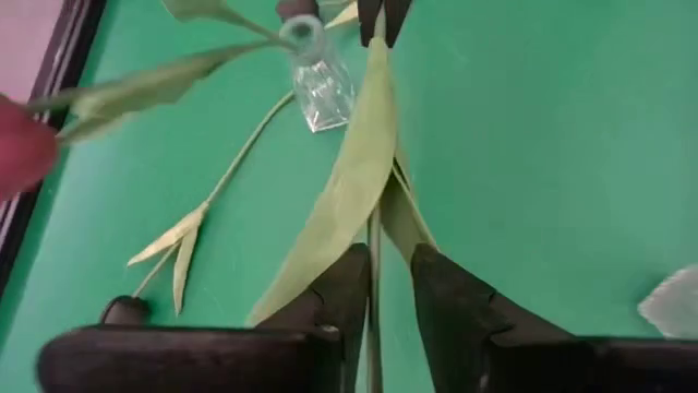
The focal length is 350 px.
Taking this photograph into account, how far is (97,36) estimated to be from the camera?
1.444 ft

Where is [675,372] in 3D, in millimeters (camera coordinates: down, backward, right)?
(17, -35, 32)

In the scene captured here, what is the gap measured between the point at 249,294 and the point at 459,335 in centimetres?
30.4

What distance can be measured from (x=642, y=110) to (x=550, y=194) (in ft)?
0.393

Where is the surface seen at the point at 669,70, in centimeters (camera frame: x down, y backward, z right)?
(-12.2, -33.0, 29.9)

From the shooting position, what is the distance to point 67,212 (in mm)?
388

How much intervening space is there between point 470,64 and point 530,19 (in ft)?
0.263

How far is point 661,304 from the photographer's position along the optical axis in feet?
0.896

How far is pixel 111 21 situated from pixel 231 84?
201 millimetres

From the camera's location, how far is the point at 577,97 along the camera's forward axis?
1.105ft

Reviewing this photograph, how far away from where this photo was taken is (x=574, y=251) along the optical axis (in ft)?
1.006

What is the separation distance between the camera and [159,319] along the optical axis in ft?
1.130

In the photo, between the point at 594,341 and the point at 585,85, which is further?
the point at 585,85

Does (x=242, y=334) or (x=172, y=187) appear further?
(x=172, y=187)

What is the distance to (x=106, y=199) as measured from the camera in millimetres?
384

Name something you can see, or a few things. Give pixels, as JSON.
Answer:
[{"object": "clear vase", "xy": [316, 79]}, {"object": "stem", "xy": [374, 257]}]

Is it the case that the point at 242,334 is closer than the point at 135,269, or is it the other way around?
the point at 242,334

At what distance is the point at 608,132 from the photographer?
0.325 meters
